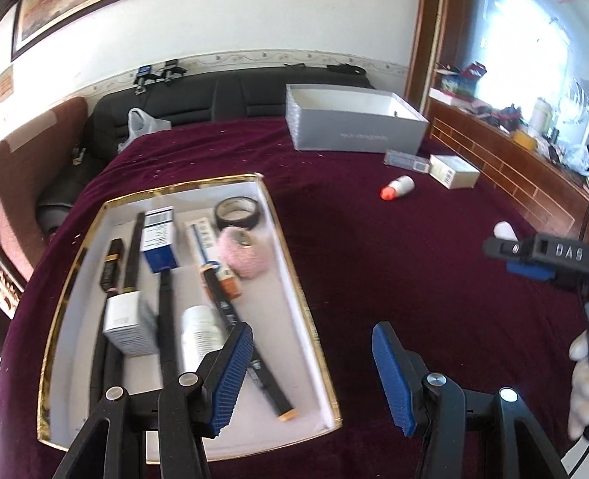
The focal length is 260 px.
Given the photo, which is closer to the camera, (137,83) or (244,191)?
(244,191)

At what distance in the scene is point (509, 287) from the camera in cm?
26.2

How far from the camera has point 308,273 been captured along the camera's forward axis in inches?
10.60

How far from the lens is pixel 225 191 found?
345mm

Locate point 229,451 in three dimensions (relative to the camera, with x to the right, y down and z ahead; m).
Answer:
(-0.048, 0.143, 0.132)

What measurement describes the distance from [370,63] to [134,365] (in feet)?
6.648

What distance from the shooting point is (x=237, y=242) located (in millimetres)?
249

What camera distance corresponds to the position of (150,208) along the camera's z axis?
32.4 cm

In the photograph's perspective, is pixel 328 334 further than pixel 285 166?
No

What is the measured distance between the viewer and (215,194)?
344mm

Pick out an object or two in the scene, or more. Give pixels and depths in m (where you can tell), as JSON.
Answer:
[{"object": "gold-rimmed tray", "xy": [305, 315], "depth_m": 0.183}, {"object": "maroon-covered table", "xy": [395, 238], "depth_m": 0.323}, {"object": "pink fluffy ball", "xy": [245, 255], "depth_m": 0.246}, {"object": "tape roll", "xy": [238, 212]}]

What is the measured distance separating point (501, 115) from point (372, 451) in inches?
53.89

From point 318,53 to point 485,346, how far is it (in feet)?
6.000

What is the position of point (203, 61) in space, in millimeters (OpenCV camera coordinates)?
(-585, -1129, 1310)

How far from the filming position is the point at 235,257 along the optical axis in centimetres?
24.3

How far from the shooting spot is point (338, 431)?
5.89 inches

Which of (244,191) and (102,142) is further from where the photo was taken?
(102,142)

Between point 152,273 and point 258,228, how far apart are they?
13.6 centimetres
